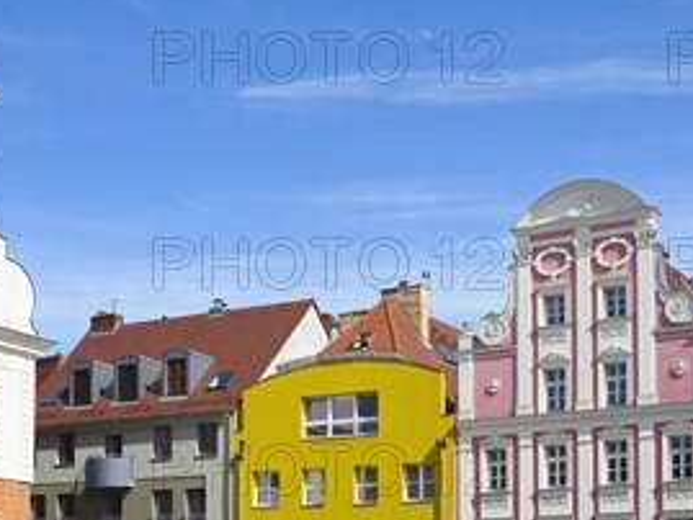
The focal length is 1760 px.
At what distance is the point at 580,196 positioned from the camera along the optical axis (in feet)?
156

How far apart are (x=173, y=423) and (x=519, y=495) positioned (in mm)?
12921

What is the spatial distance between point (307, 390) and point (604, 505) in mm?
10772

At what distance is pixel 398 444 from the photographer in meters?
50.7

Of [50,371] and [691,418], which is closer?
[691,418]

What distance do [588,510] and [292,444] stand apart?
10383 millimetres

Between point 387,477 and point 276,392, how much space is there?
4.93m

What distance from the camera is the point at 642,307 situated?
46.2 m

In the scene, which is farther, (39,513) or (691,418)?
(39,513)

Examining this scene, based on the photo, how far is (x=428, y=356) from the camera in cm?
5374

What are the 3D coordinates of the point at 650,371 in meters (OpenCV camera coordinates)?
(7.98, 2.94, 45.83)

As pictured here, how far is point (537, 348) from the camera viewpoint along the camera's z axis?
47919mm

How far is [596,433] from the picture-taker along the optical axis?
46432mm

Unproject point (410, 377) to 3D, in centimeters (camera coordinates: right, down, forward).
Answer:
(187, 340, 5090)

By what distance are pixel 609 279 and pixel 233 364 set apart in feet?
48.4

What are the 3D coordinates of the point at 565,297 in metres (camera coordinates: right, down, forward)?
(5.97, 1.02, 47.74)

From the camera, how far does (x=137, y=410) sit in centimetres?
5672

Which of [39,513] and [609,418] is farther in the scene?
[39,513]

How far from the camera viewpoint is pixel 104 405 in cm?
5796

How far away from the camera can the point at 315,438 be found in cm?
5235

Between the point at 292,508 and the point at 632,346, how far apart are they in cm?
1213
